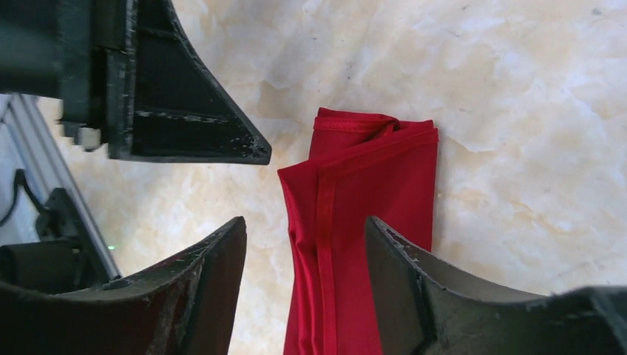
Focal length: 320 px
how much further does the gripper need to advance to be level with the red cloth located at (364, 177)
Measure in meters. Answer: approx. 0.039 m
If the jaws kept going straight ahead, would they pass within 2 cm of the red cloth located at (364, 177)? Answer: no
